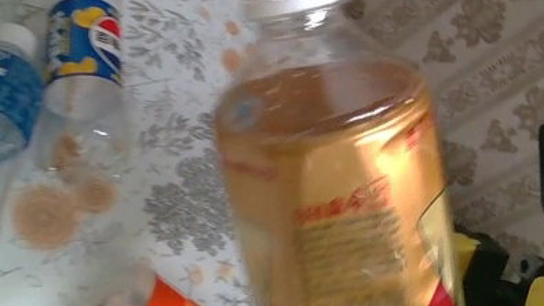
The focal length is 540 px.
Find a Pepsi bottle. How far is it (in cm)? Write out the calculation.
Pixel: (86, 46)
Edge pixels: (46, 57), (121, 57)
Size in the image = 121 - 46 = 75 px
Real size ≈ 5.3 cm
Depth = focal length * real size / size in the image = 540 * 5.3 / 75 = 38.2 cm
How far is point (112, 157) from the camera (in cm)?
41.9
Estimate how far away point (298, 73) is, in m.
0.151
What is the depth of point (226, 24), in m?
0.613
